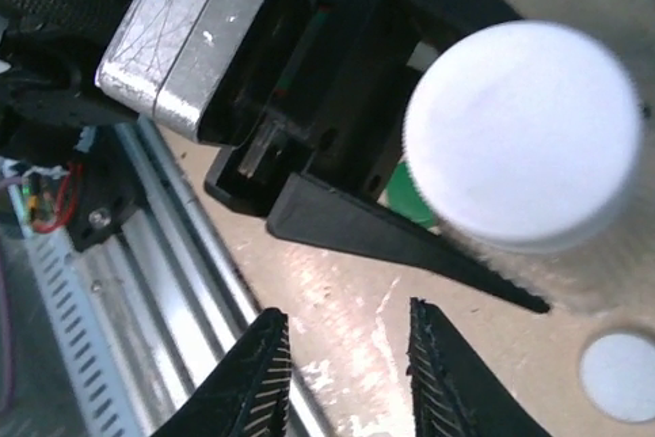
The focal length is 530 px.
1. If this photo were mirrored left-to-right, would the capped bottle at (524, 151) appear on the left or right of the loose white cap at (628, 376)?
right
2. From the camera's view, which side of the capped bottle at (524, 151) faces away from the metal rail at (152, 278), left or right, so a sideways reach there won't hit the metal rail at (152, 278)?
right
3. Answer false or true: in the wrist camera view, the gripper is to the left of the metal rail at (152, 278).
false
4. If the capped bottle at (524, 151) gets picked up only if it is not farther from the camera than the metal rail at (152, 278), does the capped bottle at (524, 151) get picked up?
yes
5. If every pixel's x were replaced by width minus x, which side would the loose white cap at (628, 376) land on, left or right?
left
